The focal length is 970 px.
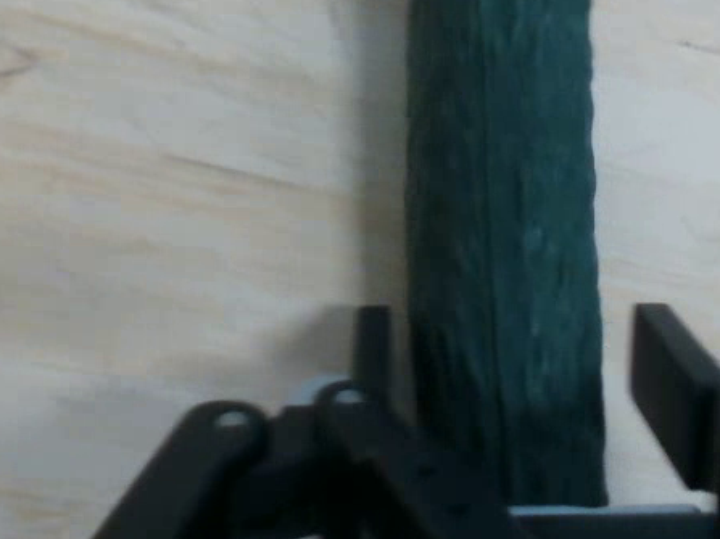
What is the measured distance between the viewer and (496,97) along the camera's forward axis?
7.19 inches

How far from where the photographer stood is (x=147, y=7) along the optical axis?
20.9cm

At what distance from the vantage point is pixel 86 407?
182mm

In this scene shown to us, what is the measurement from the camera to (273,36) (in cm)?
21.5

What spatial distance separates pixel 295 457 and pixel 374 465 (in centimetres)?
1.9

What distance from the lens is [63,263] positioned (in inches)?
7.41

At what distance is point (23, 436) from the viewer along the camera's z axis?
177 mm

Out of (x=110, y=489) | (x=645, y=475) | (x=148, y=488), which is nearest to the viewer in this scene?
(x=148, y=488)

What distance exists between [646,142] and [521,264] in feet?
0.27

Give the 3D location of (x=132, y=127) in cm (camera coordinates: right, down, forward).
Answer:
(-4.7, -2.9, 20.0)

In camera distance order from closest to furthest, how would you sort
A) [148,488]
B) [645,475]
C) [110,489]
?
[148,488] < [110,489] < [645,475]

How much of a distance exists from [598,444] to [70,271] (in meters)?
0.10

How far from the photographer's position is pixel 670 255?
0.764 feet

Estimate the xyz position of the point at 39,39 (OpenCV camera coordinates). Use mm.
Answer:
(-66, -47, 199)

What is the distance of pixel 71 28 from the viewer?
0.20 metres

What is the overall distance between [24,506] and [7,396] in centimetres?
2.0

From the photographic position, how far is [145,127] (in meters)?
0.20

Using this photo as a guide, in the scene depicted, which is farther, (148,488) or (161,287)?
(161,287)

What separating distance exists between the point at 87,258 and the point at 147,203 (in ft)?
0.05

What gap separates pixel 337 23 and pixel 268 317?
7.2cm

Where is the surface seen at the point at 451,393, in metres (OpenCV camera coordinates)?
(0.017, 0.023, 0.178)

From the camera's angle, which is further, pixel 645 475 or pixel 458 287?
pixel 645 475
